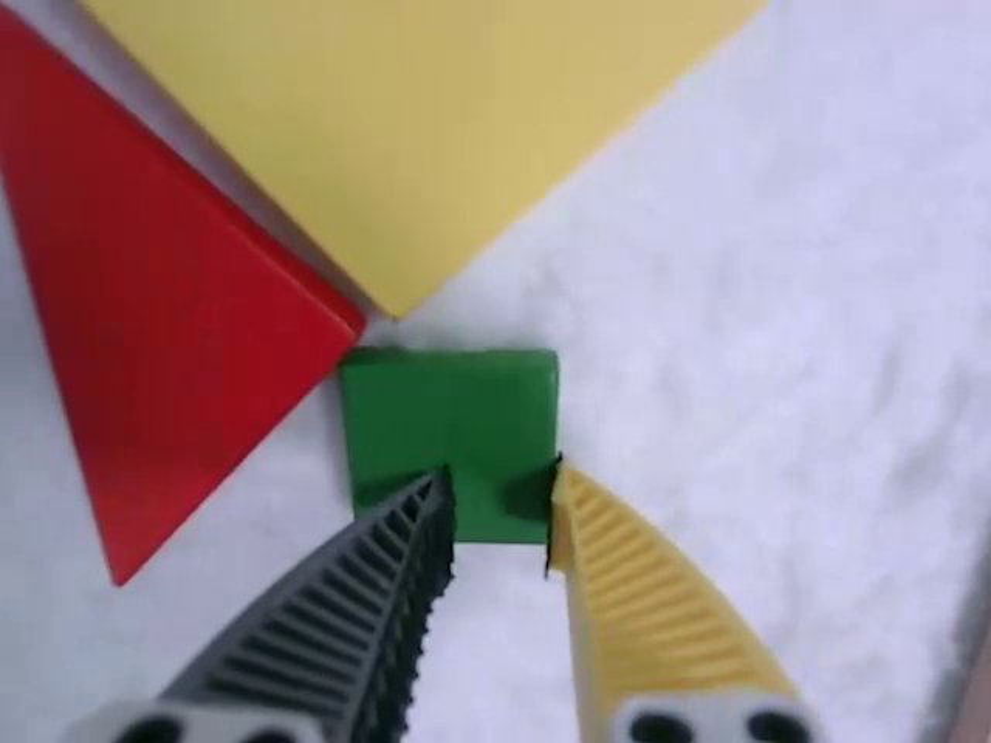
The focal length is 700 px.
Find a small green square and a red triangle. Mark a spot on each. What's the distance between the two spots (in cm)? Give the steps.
Small green square: at (449, 418), depth ~ 11.9 cm
Red triangle: at (155, 341), depth ~ 11.4 cm
Gap in the image plane ~ 4.9 cm
Depth gap = 11.9 - 11.4 = 0.5 cm
Total distance = sqrt(gap in the image plane**2 + depth gap**2) = sqrt(4.9**2 + 0.5**2) = 4.9 cm
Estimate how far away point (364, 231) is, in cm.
9.9
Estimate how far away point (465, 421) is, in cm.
11.9
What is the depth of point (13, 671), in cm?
14.7
